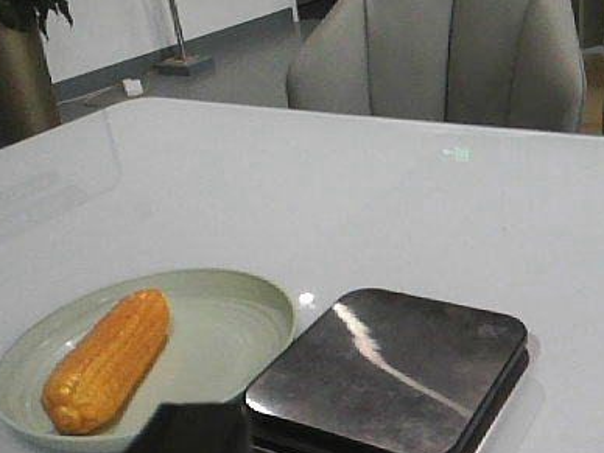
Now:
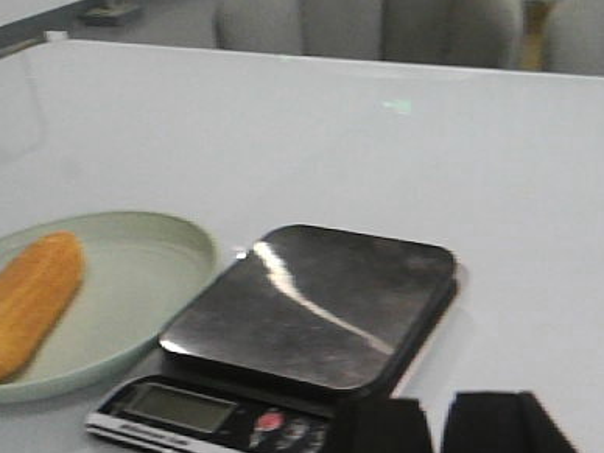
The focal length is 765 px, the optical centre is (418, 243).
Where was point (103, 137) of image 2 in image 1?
[184, 194]
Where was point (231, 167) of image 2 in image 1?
[304, 226]
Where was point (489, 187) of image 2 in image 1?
[554, 252]
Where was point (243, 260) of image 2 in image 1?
[320, 321]
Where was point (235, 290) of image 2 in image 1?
[314, 352]
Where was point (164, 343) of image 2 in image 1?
[248, 402]
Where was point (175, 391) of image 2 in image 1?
[258, 450]
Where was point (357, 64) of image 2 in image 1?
[423, 125]
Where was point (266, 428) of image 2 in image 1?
out of view
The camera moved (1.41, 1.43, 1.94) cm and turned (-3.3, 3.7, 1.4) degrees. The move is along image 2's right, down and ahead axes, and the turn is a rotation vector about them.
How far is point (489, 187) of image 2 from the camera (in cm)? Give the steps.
Match in image 1: (554, 252)
Lens distortion: small
Corrected for the turn = (554, 252) rotated by (3.3, -3.7, -1.4) degrees = (503, 205)
Parallax in y = 205 − 187 = 18 px
Pixels from centre = 205 − 243 = -38 px
Depth = (focal length × move down − pixels from centre × move ahead) / parallax = (765 × 1.43 − (-38) × 1.94) / 18 = (1093.95 − (-73.72)) / 18 = 1167.67 / 18 = 64.9 cm
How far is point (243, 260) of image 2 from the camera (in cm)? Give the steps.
Match in image 1: (320, 321)
Lens distortion: small
Corrected for the turn = (320, 321) rotated by (3.3, -3.7, -1.4) degrees = (271, 280)
Parallax in x = 271 − 243 = 28 px
Pixels from centre = 271 − 418 = -147 px
Depth = (focal length × move right − pixels from centre × move ahead) / parallax = (765 × 1.41 − (-147) × 1.94) / 28 = (1078.65 − (-285.18)) / 28 = 1363.83 / 28 = 48.7 cm
